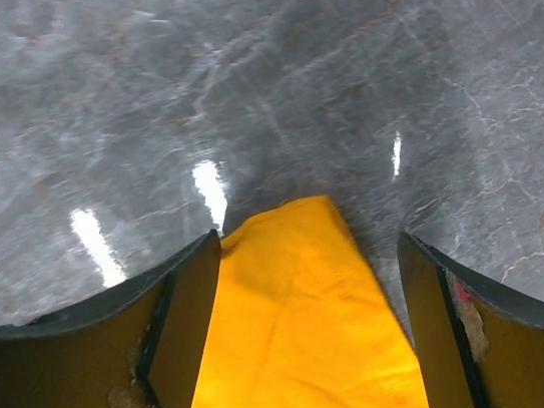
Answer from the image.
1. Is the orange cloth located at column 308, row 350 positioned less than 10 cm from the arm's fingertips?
yes
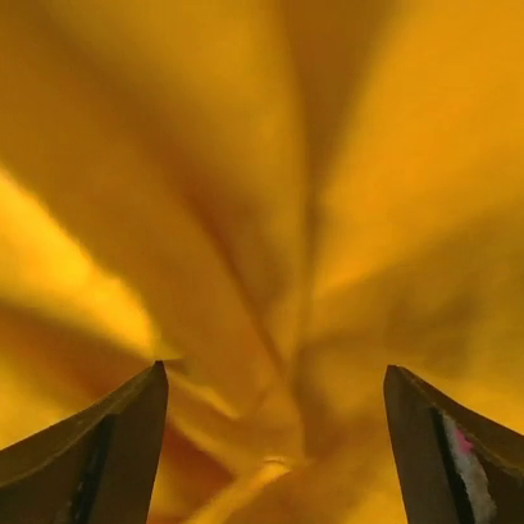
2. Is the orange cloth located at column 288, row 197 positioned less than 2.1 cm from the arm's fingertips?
no
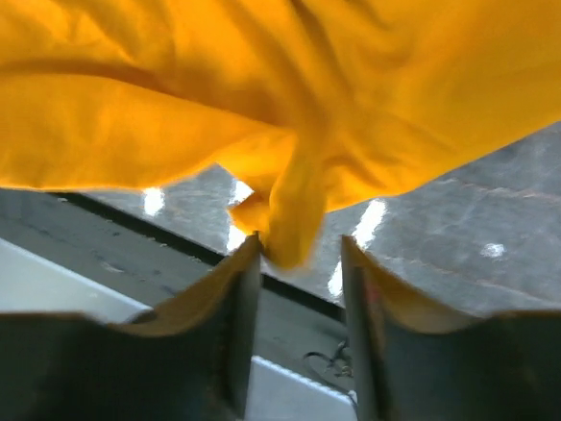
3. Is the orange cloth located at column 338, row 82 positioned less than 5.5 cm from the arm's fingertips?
no
